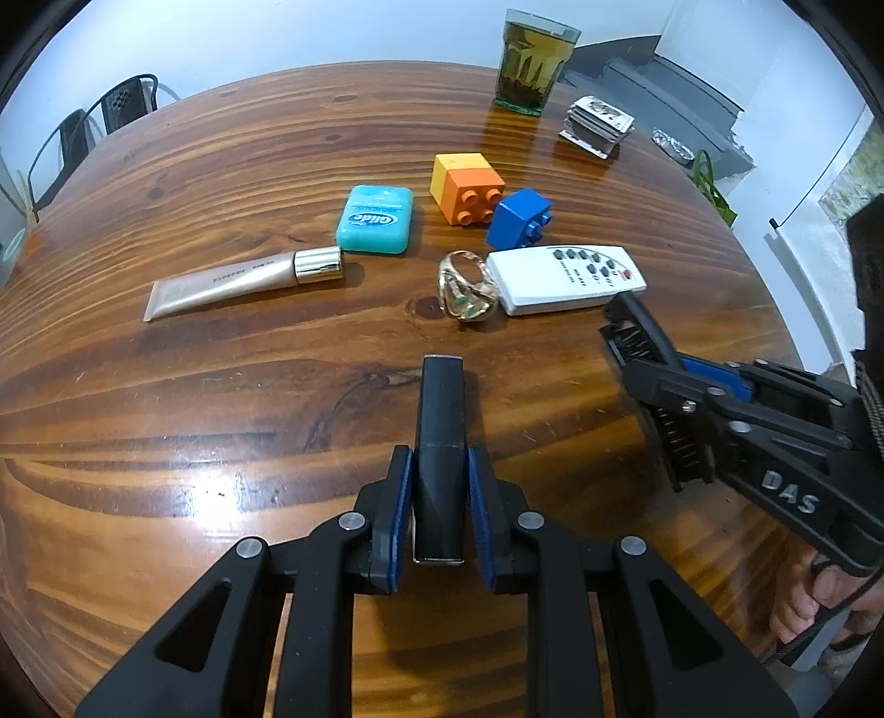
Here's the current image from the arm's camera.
With x increasing rightward, is the step dx from the image centre to the beige tube positive? No.
If this image were projected onto a see-through screen, is the beige tube on the left or right for viewers behind the screen? Right.
